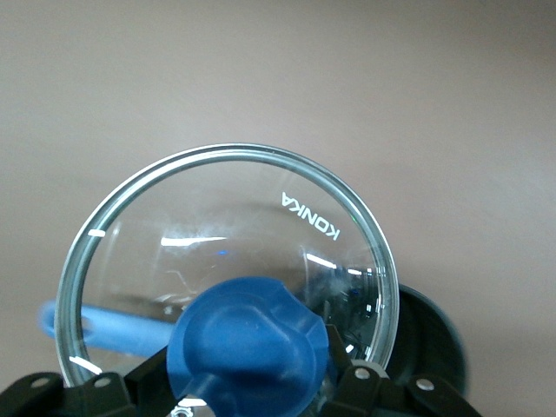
From the camera's point of view, which is nearer: point (325, 275) or point (174, 68)?
Answer:
Point (325, 275).
distance from camera to point (296, 175)?
Answer:
6.9 inches.
Between point (371, 87) and point (325, 275), how far is it?
Answer:
9.7 inches.
Which one is farther, camera-wise: point (371, 87) or point (314, 369)?
Answer:
Point (371, 87).
Range to point (473, 263)?
Answer:
14.3 inches.
the camera and point (47, 293) more than 27 inches apart? True or false?
Answer:
False.
